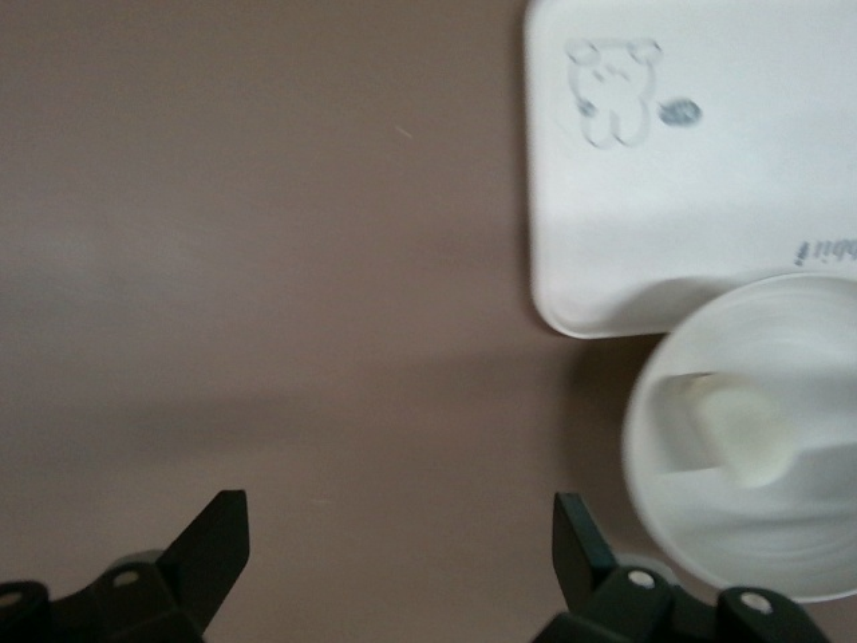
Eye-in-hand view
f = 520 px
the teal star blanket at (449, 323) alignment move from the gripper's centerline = not in frame
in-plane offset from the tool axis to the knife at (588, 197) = not in the image
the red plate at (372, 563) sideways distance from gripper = not visible
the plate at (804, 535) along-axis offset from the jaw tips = 0.189 m
